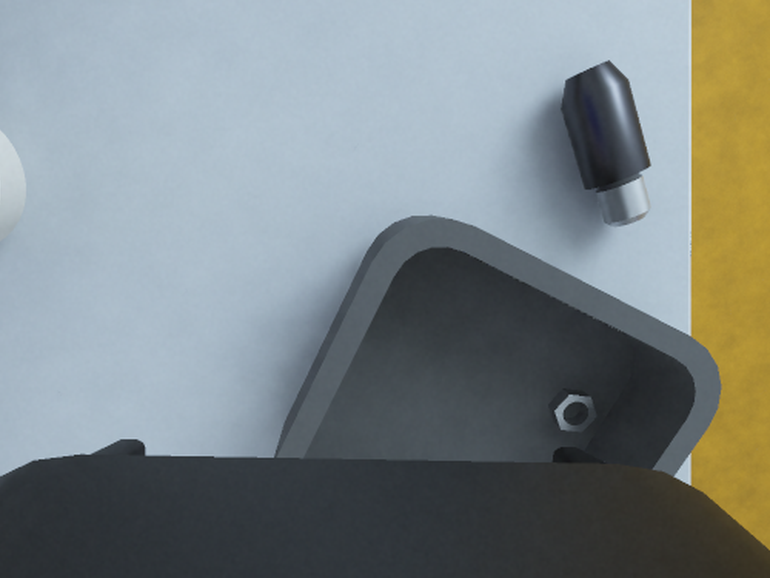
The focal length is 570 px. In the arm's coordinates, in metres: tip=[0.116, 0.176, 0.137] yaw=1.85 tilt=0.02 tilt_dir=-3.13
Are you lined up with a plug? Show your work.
Plug: pixel (607, 142)
Spot straight below the gripper: (349, 391)
Offset right in the image ~ 0.072 m
Offset up in the image ~ 0.081 m
Image right, in the arm's axes = (cos(yaw), sin(yaw)) = (cos(1.85), sin(1.85)) = (-0.276, 0.961)
Image up, in the arm's axes = (-sin(yaw), cos(yaw)) = (-0.961, -0.276)
Move = offset right * image right + offset up * image up = 0.072 * (-0.276, 0.961) + 0.081 * (-0.961, -0.276) = (-0.098, 0.047) m
Goal = tip + move = (0.116, 0.176) + (-0.098, 0.047) = (0.018, 0.223) m
Distance to move = sqrt((-0.098)**2 + 0.047**2) = 0.109 m
Lined up (within 0.02 m)? 0.109 >= 0.02, so no
